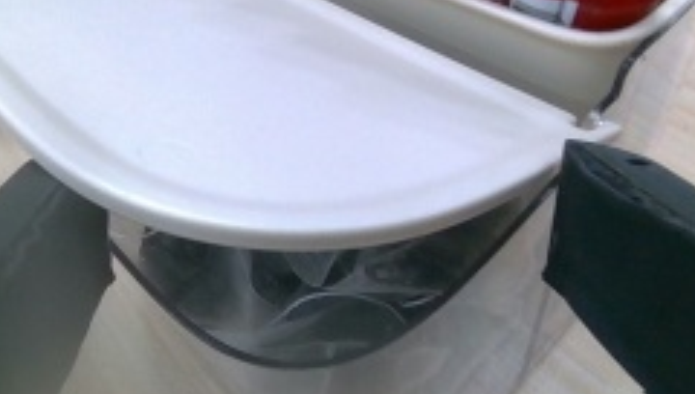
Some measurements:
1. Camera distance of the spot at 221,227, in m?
Looks like 0.077 m.
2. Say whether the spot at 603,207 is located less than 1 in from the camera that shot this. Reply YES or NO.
NO
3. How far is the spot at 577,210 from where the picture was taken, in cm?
Depth: 9.4 cm.
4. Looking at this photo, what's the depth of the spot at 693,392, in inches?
Roughly 3.2 in from the viewpoint.
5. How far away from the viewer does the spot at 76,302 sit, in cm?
Around 8.1 cm.
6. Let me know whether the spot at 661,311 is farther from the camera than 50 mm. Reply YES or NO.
YES
